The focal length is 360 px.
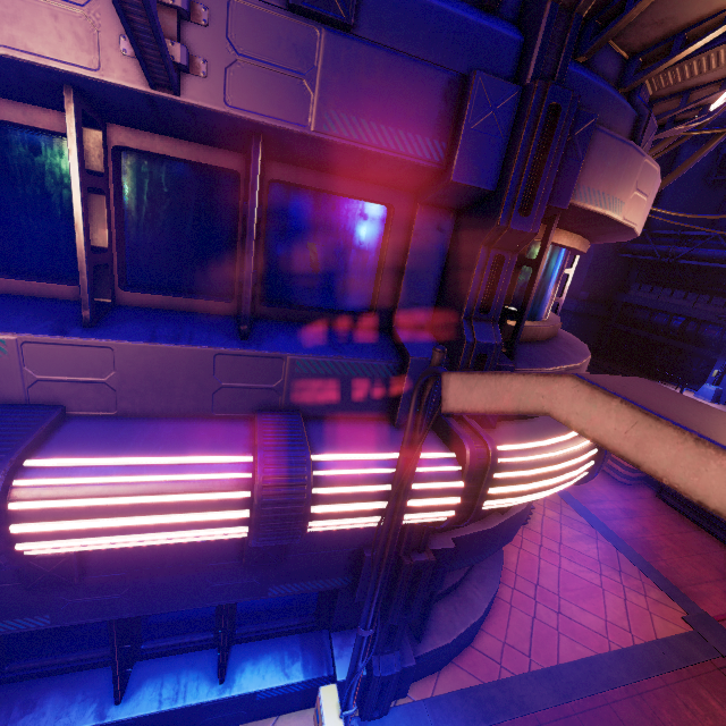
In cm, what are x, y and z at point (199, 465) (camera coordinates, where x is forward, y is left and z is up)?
(262, 118, -74)

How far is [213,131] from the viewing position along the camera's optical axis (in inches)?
106

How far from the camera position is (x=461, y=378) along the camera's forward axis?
1666 mm

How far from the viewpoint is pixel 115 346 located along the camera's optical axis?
9.17 feet

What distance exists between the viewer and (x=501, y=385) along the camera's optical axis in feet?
4.69

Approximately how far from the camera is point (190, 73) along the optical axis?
2.33 m

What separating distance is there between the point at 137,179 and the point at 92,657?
5662 mm

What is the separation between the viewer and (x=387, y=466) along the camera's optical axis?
3.03 m

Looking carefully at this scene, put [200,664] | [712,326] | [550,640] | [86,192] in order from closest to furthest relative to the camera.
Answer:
1. [86,192]
2. [200,664]
3. [550,640]
4. [712,326]

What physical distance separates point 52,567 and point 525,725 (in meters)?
6.73

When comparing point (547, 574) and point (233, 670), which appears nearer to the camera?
point (233, 670)

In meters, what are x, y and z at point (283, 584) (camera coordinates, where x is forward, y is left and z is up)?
(4.18, 0.92, -2.56)

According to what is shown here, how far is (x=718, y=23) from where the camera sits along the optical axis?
3123 mm

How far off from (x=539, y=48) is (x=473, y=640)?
8290 mm

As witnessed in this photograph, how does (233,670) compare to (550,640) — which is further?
(550,640)

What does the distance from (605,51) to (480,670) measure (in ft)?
27.7

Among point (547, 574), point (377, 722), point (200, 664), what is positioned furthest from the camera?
point (547, 574)

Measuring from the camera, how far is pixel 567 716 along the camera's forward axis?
567 centimetres

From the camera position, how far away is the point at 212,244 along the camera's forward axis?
11.0 feet

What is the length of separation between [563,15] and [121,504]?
4635 millimetres

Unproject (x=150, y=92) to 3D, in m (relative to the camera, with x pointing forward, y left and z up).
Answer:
(2.32, 1.36, 1.73)

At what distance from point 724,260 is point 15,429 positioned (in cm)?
3436
